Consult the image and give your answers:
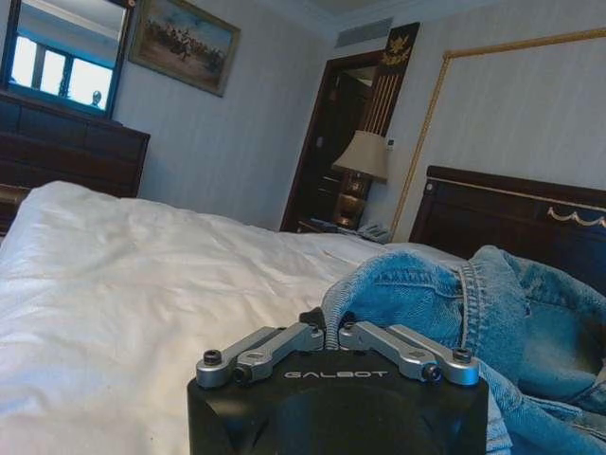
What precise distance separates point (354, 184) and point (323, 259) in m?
1.487

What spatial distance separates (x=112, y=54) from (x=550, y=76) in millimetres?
2947

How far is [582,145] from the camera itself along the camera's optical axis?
183.0 centimetres

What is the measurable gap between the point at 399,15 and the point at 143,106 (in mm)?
2224

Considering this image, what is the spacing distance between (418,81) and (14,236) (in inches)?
107.53

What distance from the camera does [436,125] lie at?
255.8 cm

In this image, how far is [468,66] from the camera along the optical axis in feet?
7.974

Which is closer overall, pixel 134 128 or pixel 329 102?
pixel 134 128

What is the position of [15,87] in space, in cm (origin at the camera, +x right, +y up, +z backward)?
(-199.6, 99.7, -255.7)

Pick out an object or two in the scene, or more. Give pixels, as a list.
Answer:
- blue cloth (445, 302)

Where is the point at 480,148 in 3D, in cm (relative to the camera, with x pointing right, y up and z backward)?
(107.4, 51.2, -226.8)

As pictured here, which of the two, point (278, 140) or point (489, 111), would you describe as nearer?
point (489, 111)

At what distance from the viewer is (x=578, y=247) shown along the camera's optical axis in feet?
5.705

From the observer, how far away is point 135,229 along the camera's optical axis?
99.4 cm

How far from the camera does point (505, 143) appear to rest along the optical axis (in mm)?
2147

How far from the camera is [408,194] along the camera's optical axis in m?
2.671

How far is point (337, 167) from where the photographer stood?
275.1 centimetres
